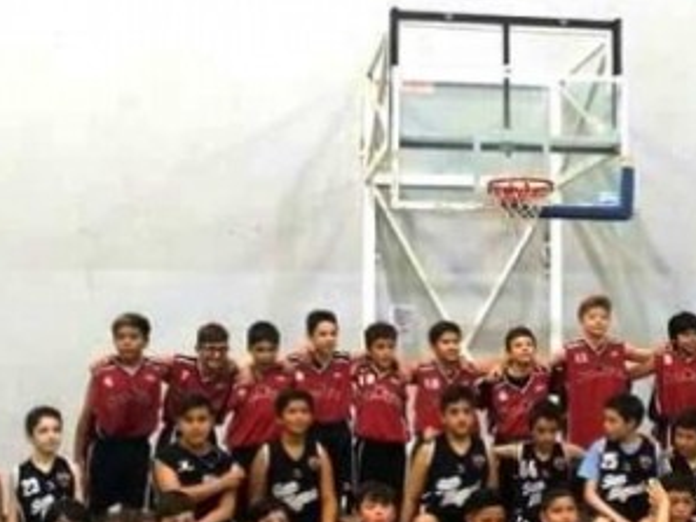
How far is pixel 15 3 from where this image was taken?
35.1ft

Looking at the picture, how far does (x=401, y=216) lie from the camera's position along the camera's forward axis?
1062 centimetres

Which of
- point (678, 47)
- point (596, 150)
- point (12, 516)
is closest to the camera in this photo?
point (12, 516)

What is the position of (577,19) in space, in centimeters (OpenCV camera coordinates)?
(165, -174, 1046)

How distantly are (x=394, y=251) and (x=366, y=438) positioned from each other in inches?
136

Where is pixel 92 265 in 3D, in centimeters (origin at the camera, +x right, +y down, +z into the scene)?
(-177, 3, 1055)

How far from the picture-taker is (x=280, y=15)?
35.5 ft

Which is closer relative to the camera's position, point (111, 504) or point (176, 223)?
point (111, 504)

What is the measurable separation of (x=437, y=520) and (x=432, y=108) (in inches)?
155

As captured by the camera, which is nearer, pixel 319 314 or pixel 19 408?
pixel 319 314

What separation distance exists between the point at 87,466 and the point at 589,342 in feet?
8.60

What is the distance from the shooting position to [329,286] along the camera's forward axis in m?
10.7

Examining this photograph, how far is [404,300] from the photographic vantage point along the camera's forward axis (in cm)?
1059

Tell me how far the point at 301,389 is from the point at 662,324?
182 inches

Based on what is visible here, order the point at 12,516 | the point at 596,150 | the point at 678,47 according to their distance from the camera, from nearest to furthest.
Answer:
the point at 12,516, the point at 596,150, the point at 678,47

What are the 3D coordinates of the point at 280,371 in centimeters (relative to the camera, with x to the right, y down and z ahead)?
(-33, 55, 743)

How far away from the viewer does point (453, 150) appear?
9.84m

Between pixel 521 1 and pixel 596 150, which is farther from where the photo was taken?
pixel 521 1

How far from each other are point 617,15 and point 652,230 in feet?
5.39

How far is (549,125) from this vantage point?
373 inches

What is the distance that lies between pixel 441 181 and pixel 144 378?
313cm

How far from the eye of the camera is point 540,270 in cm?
1064

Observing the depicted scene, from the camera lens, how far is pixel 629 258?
10777 millimetres
